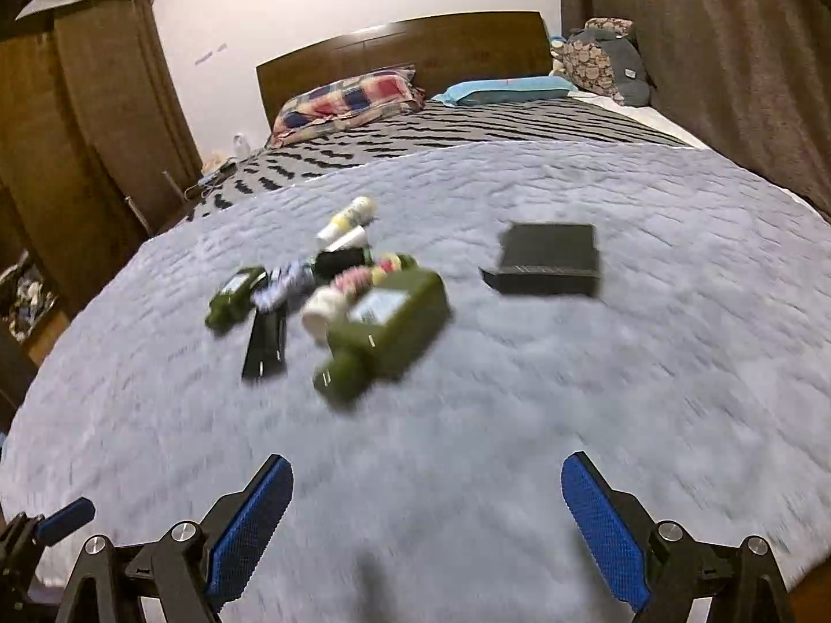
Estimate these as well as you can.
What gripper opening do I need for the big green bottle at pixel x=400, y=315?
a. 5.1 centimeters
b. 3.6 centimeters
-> a
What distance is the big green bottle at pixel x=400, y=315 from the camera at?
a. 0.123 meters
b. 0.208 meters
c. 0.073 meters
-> b
